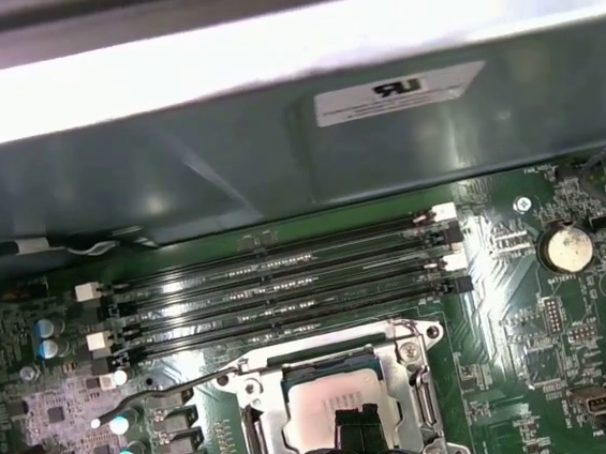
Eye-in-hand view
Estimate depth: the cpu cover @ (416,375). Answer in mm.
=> approx. 182 mm
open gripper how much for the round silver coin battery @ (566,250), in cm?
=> approx. 2.2 cm
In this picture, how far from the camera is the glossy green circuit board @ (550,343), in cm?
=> approx. 18.9 cm
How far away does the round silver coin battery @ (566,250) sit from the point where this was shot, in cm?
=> approx. 18.3 cm
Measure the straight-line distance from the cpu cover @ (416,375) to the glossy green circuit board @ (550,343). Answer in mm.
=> approx. 63 mm
